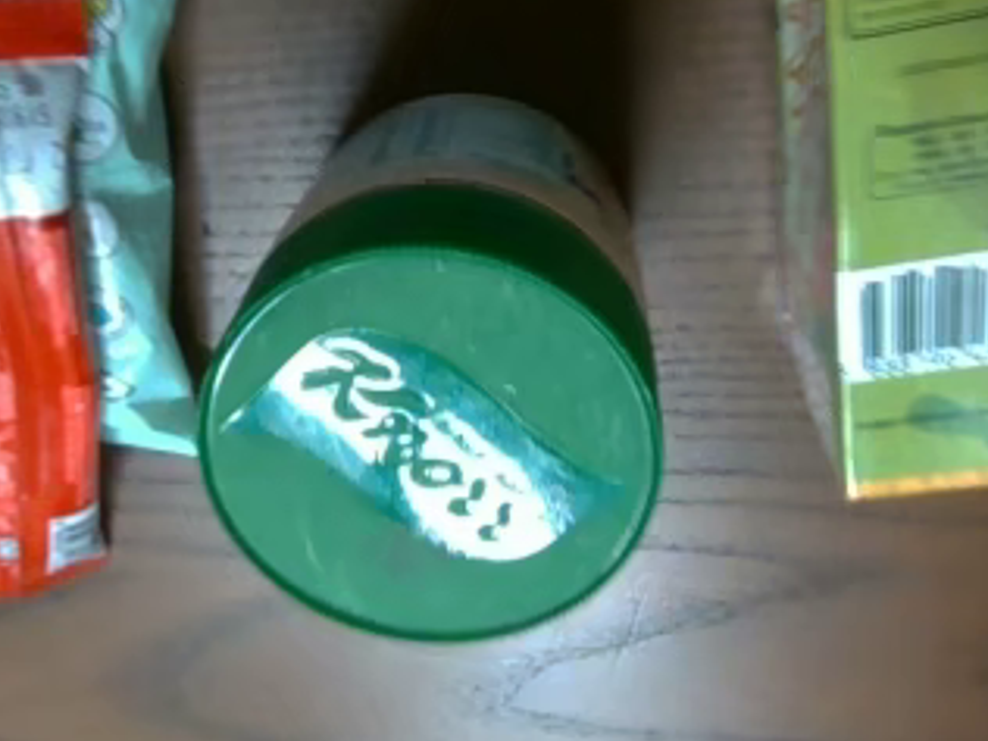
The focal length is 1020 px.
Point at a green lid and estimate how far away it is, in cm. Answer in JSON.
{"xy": [429, 429], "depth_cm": 13.7}
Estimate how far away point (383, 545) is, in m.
0.146
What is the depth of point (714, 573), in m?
0.252
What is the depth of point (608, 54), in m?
0.190
